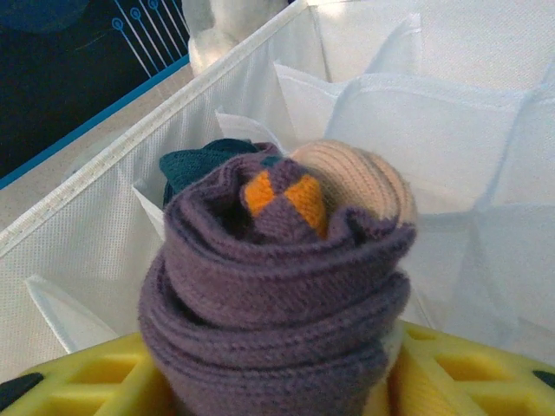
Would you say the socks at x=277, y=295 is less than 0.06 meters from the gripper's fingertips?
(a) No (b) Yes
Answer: b
